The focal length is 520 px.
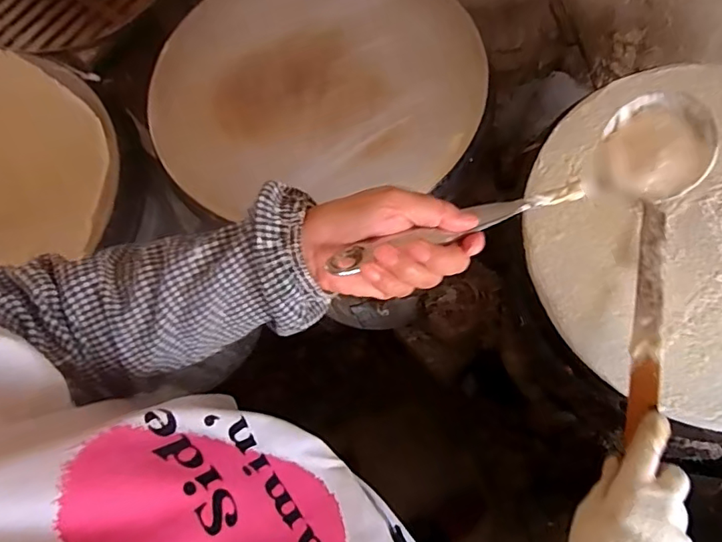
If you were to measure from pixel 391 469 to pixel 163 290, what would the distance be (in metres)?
1.133

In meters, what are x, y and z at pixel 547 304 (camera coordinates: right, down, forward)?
(0.189, 0.033, 0.502)

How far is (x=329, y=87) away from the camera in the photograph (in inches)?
24.12

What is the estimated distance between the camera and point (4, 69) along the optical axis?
0.689m

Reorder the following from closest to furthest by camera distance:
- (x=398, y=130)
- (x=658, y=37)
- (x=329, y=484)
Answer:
(x=329, y=484) → (x=398, y=130) → (x=658, y=37)

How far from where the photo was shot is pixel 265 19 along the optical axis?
670mm

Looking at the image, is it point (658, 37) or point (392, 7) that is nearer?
point (392, 7)

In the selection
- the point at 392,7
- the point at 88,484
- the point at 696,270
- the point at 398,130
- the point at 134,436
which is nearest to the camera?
the point at 88,484

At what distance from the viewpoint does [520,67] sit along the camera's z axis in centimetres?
99.7

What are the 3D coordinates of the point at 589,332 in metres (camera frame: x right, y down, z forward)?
(0.227, 0.061, 0.484)

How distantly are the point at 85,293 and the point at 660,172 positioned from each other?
44.4cm

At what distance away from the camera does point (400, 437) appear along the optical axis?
1.365m

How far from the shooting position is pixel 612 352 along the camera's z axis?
0.476m

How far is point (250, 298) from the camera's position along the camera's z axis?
35.8cm

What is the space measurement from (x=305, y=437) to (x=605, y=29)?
0.787 meters

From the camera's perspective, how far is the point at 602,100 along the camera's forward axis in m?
0.546

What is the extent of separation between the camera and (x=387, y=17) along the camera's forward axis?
63.8 centimetres

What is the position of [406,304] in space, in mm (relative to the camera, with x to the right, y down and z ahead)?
(86, 60, 921)

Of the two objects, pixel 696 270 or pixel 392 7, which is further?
pixel 392 7

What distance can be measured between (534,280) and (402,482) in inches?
39.06

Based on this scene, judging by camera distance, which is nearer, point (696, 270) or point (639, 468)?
point (639, 468)

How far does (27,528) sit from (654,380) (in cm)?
44.0

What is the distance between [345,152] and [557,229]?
0.245 meters
